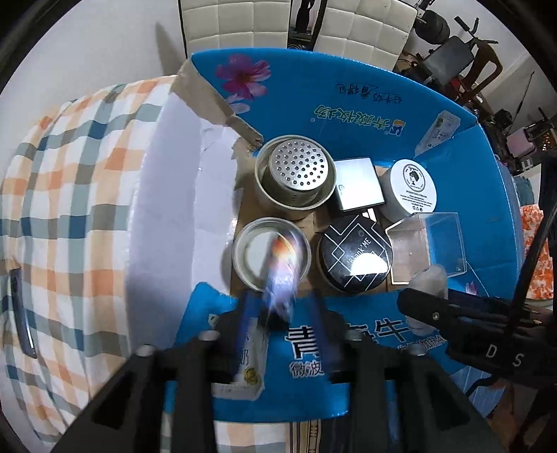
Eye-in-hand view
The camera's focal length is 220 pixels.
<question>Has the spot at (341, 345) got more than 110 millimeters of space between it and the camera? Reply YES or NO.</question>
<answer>NO</answer>
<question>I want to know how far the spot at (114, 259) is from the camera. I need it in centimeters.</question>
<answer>18.1 centimeters</answer>
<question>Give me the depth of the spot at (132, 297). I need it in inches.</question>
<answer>3.5 inches</answer>
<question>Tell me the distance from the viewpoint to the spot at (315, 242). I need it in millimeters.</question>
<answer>210 millimeters</answer>
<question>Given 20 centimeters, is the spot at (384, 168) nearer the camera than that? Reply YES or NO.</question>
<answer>NO</answer>
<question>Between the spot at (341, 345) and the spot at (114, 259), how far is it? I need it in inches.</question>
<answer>9.0 inches</answer>
